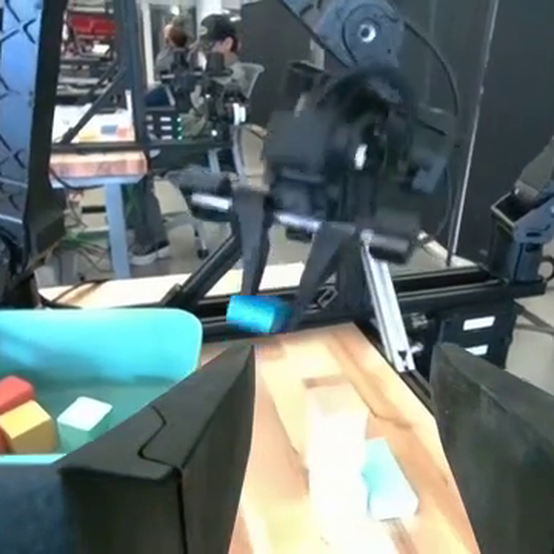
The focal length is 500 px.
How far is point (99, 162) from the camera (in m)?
1.393
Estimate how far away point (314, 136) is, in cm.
32.8
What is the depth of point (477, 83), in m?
2.661
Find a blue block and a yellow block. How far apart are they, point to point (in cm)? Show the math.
Blue block: pixel (394, 502), depth: about 34.5 cm
Yellow block: pixel (28, 428), depth: about 36.7 cm
Difference in the image plane: about 27.1 cm
Depth difference = 36.7 - 34.5 = 2.2 cm
Total distance = sqrt(difference in the image plane^2 + depth difference^2) = sqrt(27.1^2 + 2.2^2) = 27.2 cm
